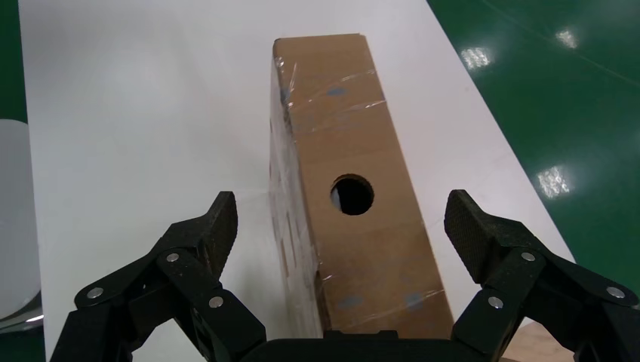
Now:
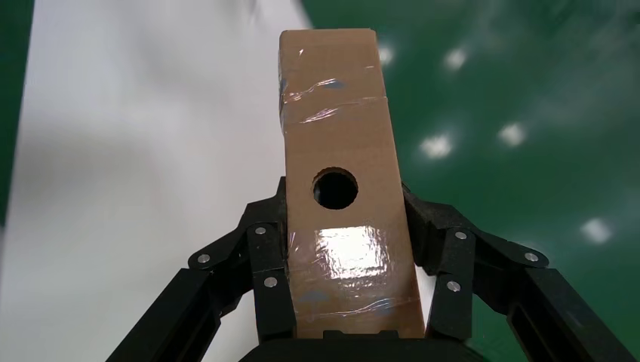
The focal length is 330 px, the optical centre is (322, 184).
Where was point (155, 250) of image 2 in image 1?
[191, 113]
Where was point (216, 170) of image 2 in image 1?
[249, 23]
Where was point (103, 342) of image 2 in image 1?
[149, 206]
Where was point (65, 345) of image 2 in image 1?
[110, 209]
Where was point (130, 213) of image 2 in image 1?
[157, 75]
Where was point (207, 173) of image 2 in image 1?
[239, 27]
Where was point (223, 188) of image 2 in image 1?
[259, 43]
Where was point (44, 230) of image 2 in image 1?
[66, 96]
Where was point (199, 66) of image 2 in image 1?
out of view
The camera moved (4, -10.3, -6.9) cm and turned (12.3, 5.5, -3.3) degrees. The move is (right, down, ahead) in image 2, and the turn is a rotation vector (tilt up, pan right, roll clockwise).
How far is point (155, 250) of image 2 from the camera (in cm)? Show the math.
Match in image 1: (191, 113)
Lens distortion: small
Corrected for the turn = (191, 113) rotated by (-12.3, -5.5, 3.3) degrees = (159, 175)
Shift in y = 175 - 250 = -75 px
Pixels from centre = 175 - 184 = -9 px
Depth = (focal length * move down - pixels from centre * move ahead) / shift = (330 * (-10.3) - (-9) * (-6.9)) / (-75) = (-3399 - 62.1) / (-75) = -3461.1 / (-75) = 46.1 cm
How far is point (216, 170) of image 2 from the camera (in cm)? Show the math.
Match in image 1: (249, 23)
Lens distortion: small
Corrected for the turn = (249, 23) rotated by (-12.3, -5.5, 3.3) degrees = (229, 96)
Shift in y = 96 - 170 = -74 px
Pixels from centre = 96 - 184 = -88 px
Depth = (focal length * move down - pixels from centre * move ahead) / shift = (330 * (-10.3) - (-88) * (-6.9)) / (-74) = (-3399 - 607.2) / (-74) = -4006.2 / (-74) = 54.1 cm
